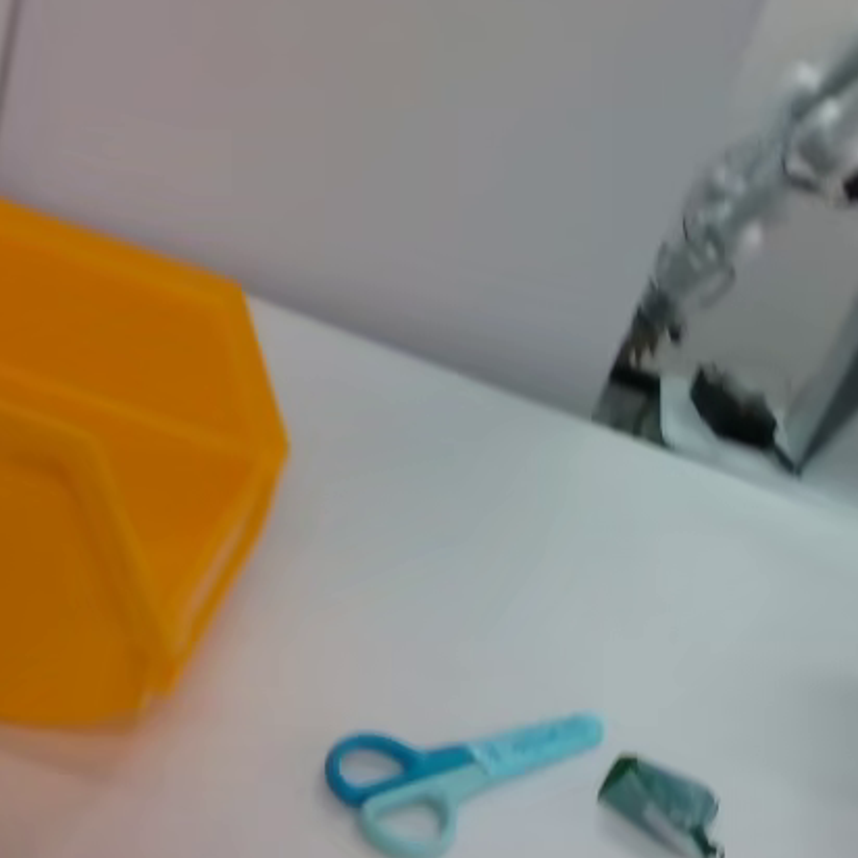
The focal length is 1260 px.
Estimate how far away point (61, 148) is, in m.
0.763
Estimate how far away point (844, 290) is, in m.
2.340
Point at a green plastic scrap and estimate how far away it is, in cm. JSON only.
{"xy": [663, 802], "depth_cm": 46.1}
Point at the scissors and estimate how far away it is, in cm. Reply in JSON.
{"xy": [446, 775], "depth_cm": 44.3}
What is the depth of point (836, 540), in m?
0.751
